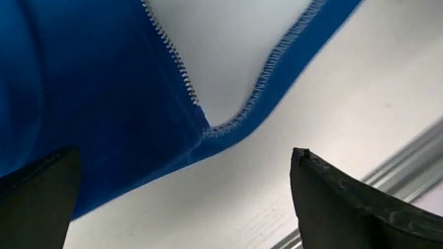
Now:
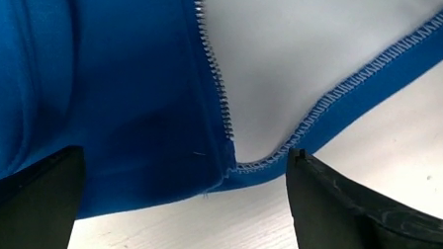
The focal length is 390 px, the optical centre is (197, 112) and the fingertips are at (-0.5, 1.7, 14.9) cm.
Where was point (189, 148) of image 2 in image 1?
[163, 119]
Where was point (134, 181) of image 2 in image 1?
[121, 162]
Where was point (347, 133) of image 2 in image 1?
[303, 79]
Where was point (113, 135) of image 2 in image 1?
[94, 123]
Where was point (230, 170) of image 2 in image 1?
[207, 134]
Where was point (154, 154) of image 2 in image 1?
[135, 132]
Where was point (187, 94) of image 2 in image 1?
[149, 68]
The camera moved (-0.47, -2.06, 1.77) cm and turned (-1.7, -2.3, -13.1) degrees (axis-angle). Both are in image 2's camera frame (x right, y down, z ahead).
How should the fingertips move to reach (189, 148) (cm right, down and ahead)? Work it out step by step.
Match in image 1: (163, 119)
Lens distortion: small
Corrected for the turn = (163, 119) rotated by (1.7, 2.3, 13.1) degrees = (179, 101)
Parallax in y = 101 - 148 = -47 px
Pixels from centre = 101 - 112 = -11 px
Depth = (focal length * move down - pixels from centre * move ahead) / parallax = (390 * (-2.06) - (-11) * 1.77) / (-47) = (-803.4 - (-19.47)) / (-47) = -783.93 / (-47) = 16.7 cm
Right of the camera = (x - centre x) * depth / focal length = (189 - 197) * 16.7 / 390 = -0.3 cm
Down from the camera = (y - centre y) * depth / focal length = (148 - 112) * 16.7 / 390 = 1.5 cm
Offset = (right, down, depth) - fingertips = (-0.3, 1.5, 16.7) - (-0.5, 1.7, 14.9) = (0.2, -0.2, 1.8) cm
Would closing now pinch that exact spot? maybe
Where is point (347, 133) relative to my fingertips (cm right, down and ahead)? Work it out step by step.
Match in image 1: (303, 79)
Lens distortion: small
Corrected for the turn = (303, 79) rotated by (1.7, 2.3, 13.1) degrees = (326, 94)
Parallax in y = 94 - 133 = -39 px
Pixels from centre = 94 - 112 = -18 px
Depth = (focal length * move down - pixels from centre * move ahead) / parallax = (390 * (-2.06) - (-18) * 1.77) / (-39) = (-803.4 - (-31.86)) / (-39) = -771.54 / (-39) = 19.8 cm
Right of the camera = (x - centre x) * depth / focal length = (347 - 197) * 19.8 / 390 = 7.6 cm
Down from the camera = (y - centre y) * depth / focal length = (133 - 112) * 19.8 / 390 = 1.1 cm
Offset = (right, down, depth) - fingertips = (7.6, 1.1, 19.8) - (-0.5, 1.7, 14.9) = (8.1, -0.6, 4.9) cm
Would closing now pinch that exact spot? no
